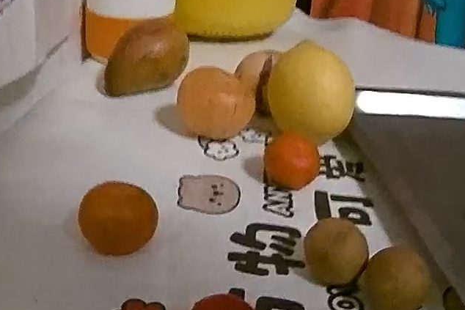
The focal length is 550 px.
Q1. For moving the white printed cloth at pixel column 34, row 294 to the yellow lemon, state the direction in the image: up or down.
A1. up

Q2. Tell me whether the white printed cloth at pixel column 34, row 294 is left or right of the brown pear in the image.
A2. left

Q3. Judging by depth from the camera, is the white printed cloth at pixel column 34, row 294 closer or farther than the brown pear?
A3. closer

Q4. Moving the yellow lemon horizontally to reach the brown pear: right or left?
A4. left

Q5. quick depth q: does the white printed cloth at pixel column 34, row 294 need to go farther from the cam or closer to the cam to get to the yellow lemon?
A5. farther

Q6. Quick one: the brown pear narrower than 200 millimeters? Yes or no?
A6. Yes

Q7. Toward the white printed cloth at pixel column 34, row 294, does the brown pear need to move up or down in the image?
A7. down

